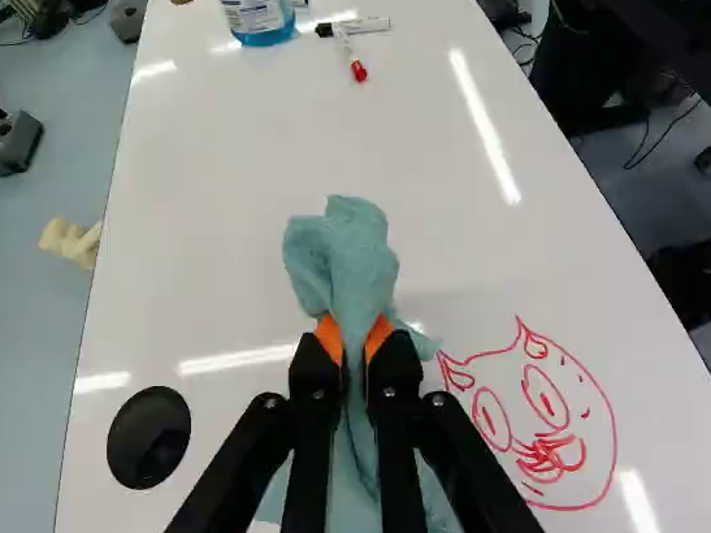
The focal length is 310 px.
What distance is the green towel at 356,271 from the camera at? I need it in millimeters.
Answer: Its depth is about 156 mm.
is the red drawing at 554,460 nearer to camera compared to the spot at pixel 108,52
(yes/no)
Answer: yes
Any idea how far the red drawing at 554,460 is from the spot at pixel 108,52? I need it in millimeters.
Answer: Roughly 3031 mm.
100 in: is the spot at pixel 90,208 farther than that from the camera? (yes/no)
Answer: no
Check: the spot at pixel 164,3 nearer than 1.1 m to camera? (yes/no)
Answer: yes
